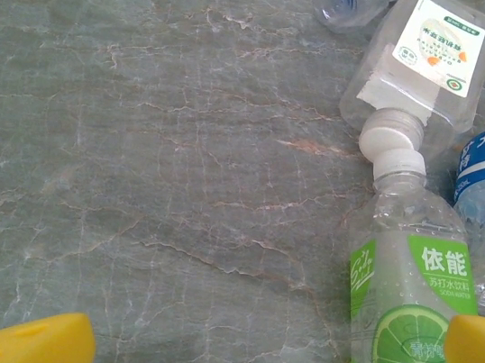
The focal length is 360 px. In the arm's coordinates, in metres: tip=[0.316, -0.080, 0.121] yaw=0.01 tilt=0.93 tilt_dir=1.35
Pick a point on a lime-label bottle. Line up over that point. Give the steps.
Lime-label bottle: pixel (409, 317)
Where the gripper would land: (212, 350)
Gap right in the picture ≈ 0.085 m
Gap up in the picture ≈ 0.013 m
Picture right, in the arm's axes = (cos(yaw), sin(yaw)) = (cos(0.01), sin(0.01)) = (1.000, 0.010)
Picture up, in the arm's axes = (-sin(yaw), cos(yaw)) = (-0.010, 1.000)
Move = gap right × picture right + gap up × picture up = 0.085 × (1.000, 0.010) + 0.013 × (-0.010, 1.000) = (0.085, 0.014) m
New position = tip + move = (0.316, -0.080) + (0.085, 0.014) = (0.401, -0.066) m
Distance to move = √(0.085² + 0.014²) = 0.086 m
Lined up to begin with (within 0.02 m)? 0.086 ≥ 0.02, so no
